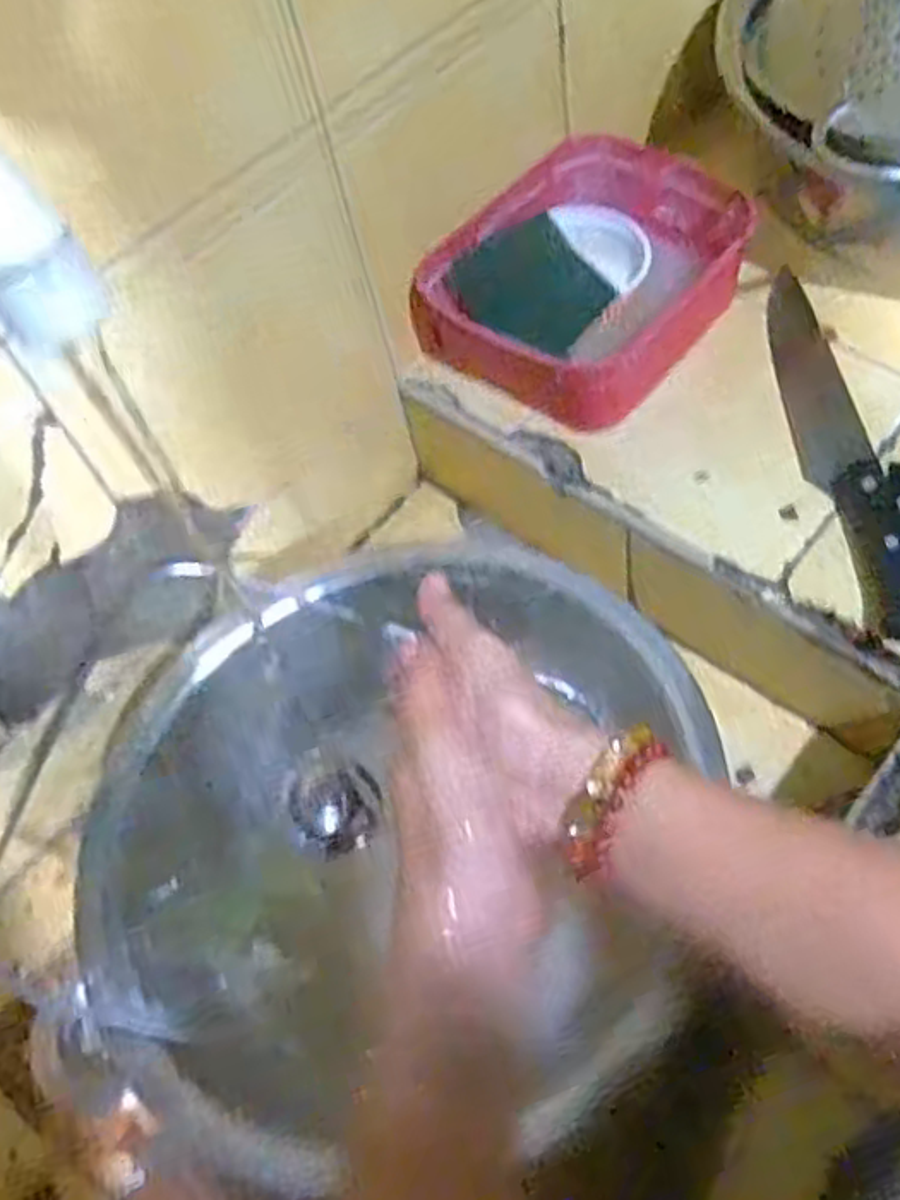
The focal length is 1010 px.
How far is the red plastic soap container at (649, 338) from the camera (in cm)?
68.8
